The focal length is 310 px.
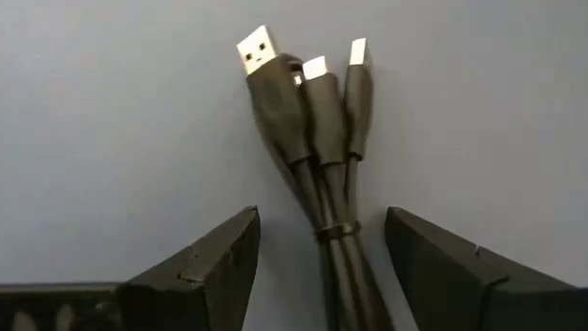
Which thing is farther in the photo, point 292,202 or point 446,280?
point 292,202

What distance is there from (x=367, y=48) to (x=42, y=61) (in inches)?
4.97

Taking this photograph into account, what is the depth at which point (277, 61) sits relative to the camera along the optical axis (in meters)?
0.104

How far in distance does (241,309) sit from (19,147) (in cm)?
10.2

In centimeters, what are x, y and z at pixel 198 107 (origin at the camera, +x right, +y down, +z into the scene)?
(-3.7, -2.2, 11.8)

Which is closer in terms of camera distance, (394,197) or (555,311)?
(555,311)

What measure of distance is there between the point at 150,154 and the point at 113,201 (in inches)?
0.83

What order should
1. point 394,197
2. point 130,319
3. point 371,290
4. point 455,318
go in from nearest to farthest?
point 130,319 → point 455,318 → point 371,290 → point 394,197

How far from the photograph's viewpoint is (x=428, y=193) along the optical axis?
114 millimetres

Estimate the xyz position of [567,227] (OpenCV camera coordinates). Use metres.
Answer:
(0.102, 0.023, 0.113)

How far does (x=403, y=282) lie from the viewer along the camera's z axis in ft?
0.304

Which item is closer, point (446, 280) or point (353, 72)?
point (446, 280)

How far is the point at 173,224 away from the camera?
109 millimetres

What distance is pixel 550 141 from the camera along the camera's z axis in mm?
120

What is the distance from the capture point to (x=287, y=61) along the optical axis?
0.347 feet

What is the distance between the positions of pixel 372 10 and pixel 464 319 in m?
0.117

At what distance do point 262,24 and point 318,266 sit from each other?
97mm

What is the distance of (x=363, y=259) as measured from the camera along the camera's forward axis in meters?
0.094

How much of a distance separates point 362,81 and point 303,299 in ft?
0.254

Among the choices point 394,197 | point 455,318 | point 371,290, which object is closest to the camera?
point 455,318

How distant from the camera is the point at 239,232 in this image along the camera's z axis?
83 millimetres

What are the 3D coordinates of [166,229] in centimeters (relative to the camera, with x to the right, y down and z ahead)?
(-4.5, 2.3, 10.9)

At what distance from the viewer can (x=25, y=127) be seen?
0.115 meters
